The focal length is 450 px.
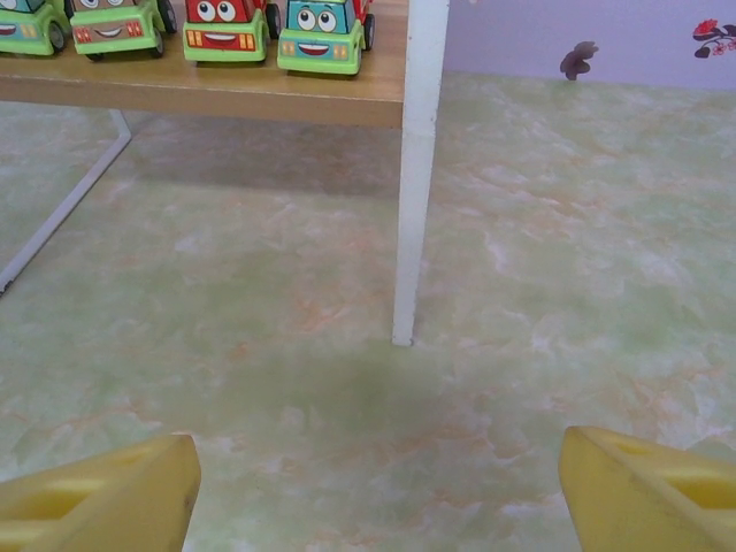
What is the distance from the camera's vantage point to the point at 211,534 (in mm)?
214

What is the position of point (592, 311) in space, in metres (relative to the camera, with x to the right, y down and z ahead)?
(0.148, 0.023, 0.298)

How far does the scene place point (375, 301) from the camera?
30.2cm

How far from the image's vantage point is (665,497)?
0.061 m

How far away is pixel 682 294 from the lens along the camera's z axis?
12.06 inches

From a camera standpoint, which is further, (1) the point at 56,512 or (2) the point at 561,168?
(2) the point at 561,168

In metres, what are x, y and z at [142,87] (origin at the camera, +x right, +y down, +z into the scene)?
(-0.086, -0.071, 0.167)

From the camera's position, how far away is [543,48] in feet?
1.577

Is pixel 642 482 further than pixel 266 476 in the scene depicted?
No

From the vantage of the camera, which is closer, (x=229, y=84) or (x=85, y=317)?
(x=229, y=84)

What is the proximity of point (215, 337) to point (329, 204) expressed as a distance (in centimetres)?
14.3

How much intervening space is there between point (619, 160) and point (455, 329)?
249mm

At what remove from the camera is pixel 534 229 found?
0.347m

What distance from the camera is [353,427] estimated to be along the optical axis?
24.7 cm

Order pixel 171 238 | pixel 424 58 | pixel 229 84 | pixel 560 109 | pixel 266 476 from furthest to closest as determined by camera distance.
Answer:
pixel 560 109
pixel 171 238
pixel 266 476
pixel 229 84
pixel 424 58

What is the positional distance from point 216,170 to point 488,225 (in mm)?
237

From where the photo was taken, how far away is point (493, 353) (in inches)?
10.90

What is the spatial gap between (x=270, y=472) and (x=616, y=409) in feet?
0.641

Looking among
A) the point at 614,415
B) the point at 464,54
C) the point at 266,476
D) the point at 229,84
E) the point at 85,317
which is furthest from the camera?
the point at 464,54

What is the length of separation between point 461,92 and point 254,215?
0.272m

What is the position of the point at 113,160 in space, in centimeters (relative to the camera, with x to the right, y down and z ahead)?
(-23.3, -10.5, 40.1)

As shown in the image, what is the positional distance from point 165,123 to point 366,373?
0.339m

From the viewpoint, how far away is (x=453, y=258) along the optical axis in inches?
12.89
